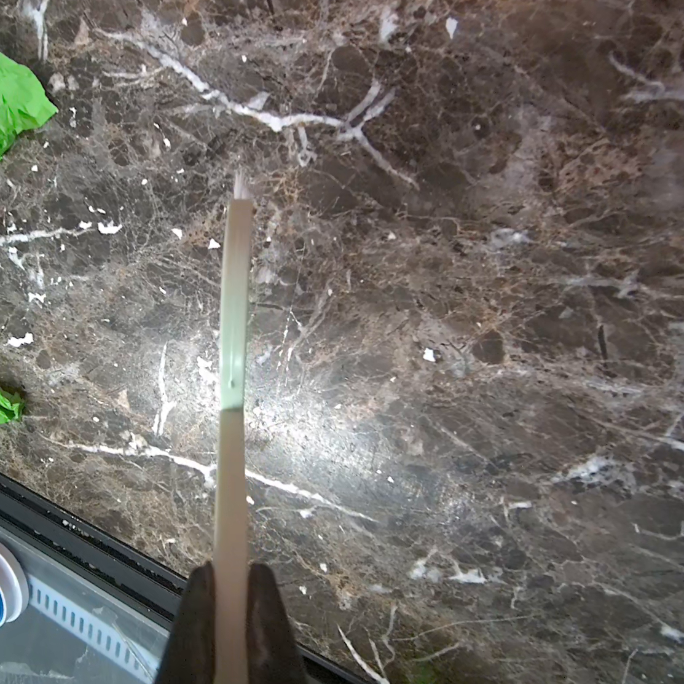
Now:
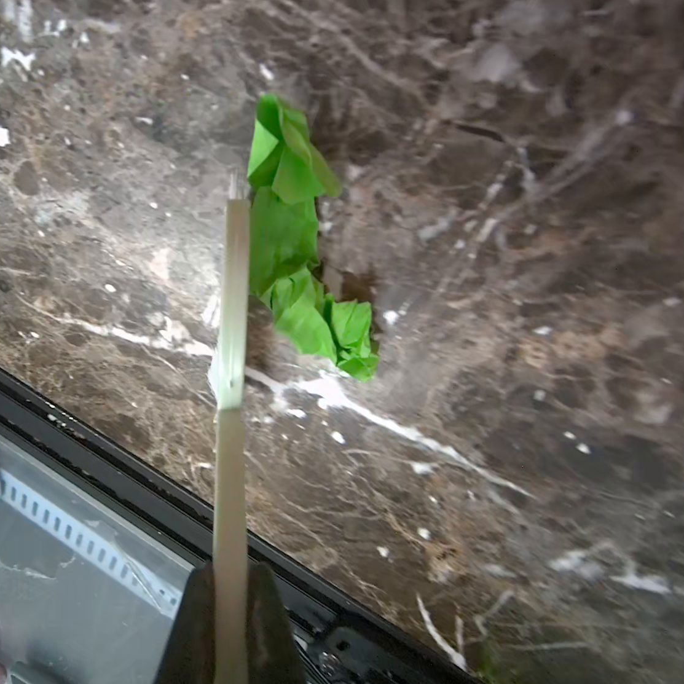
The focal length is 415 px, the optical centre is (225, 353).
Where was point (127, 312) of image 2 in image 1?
[107, 433]
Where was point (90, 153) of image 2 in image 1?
[78, 341]
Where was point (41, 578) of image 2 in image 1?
[62, 680]
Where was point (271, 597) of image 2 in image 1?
on the gripper
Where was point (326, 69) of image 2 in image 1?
[190, 285]
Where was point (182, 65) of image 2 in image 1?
[121, 291]
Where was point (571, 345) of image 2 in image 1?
[355, 412]
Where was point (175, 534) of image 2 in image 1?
[160, 609]
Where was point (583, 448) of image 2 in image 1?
[390, 479]
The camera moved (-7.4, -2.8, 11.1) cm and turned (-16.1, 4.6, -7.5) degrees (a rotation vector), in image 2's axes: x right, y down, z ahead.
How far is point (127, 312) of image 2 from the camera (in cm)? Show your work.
Same point in image 1: (107, 433)
Lens distortion: small
Corrected for the turn = (107, 433) rotated by (16.1, -4.6, 7.5) degrees = (69, 298)
Shift in x = 69 - 127 = -58 px
Pixels from centre = 69 - 225 = -156 px
Depth = (focal length * move right - pixels from centre * move ahead) / shift = (415 * (-7.4) - (-156) * 11.1) / (-58) = (-3071 - (-1731.6)) / (-58) = -1339.4 / (-58) = 23.1 cm
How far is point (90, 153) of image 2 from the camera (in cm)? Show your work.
Same point in image 1: (78, 341)
Lens distortion: small, but non-square pixels can throw off triangulation
Depth by eye ~ 20.3 cm
